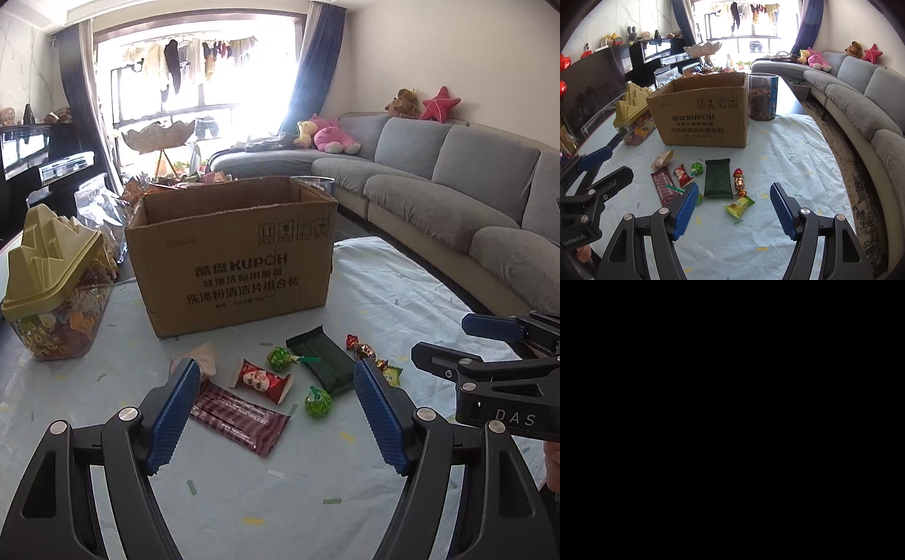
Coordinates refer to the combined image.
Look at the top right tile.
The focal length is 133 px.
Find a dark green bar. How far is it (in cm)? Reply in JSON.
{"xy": [718, 179], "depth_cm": 24.1}
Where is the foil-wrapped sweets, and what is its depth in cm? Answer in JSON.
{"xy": [740, 182], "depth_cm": 22.4}
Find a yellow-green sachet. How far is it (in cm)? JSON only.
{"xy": [740, 205], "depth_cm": 19.7}
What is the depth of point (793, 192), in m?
0.218
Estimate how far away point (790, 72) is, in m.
1.473
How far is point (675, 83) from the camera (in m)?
0.352
